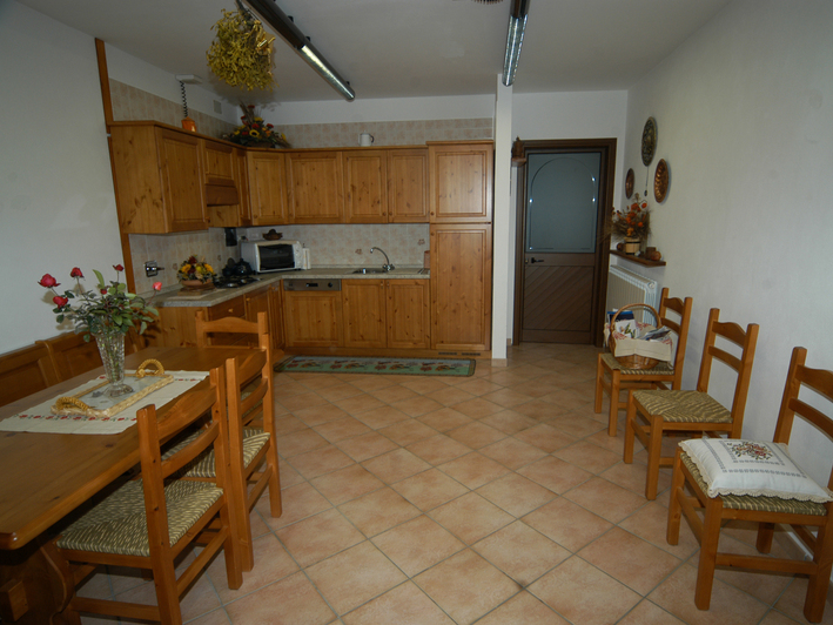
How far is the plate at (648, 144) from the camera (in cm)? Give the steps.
Edge pixels: (650, 116), (647, 166)
Real size ≈ 40.8 cm
Apparent size = √((650 − 647)² + (166 − 116)²) = 50 px
Focal length ≈ 470 px
Distance from the camera = focal length × real size ÷ apparent size = 470 × 40.8 ÷ 50 = 383.5 cm
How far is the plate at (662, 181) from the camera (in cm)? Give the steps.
Edge pixels: (663, 158), (660, 203)
Real size ≈ 34.7 cm
Apparent size = √((663 − 660)² + (203 − 158)²) = 45 px
Distance from the camera = focal length × real size ÷ apparent size = 470 × 34.7 ÷ 45 = 362.4 cm
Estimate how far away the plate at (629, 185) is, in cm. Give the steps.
Edge pixels: (630, 168), (628, 198)
Real size ≈ 29.3 cm
Apparent size = √((630 − 628)² + (198 − 168)²) = 30 px
Distance from the camera = focal length × real size ÷ apparent size = 470 × 29.3 ÷ 30 = 459.0 cm
